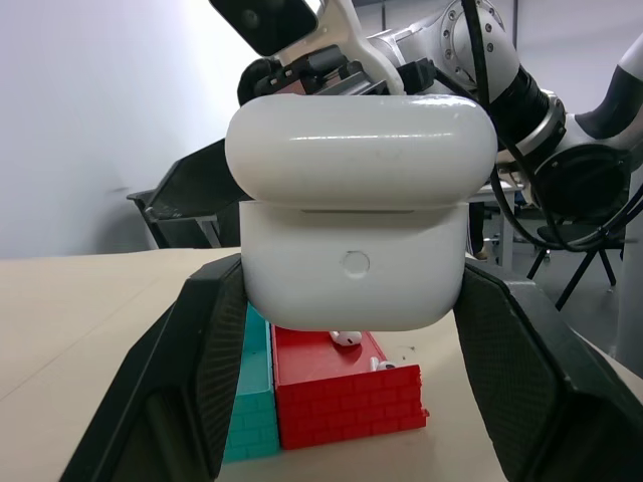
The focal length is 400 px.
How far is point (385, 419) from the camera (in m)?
0.214
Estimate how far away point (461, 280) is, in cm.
8.8
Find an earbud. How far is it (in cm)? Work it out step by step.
Position in the image: (345, 338)
Edges: (332, 338), (361, 338)
Size in pixels = 361 - 332 = 29 px
Real size ≈ 2.4 cm
Distance from the camera = focal length · real size / size in pixels = 400 · 2.4 / 29 = 33.1 cm
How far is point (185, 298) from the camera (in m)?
0.074
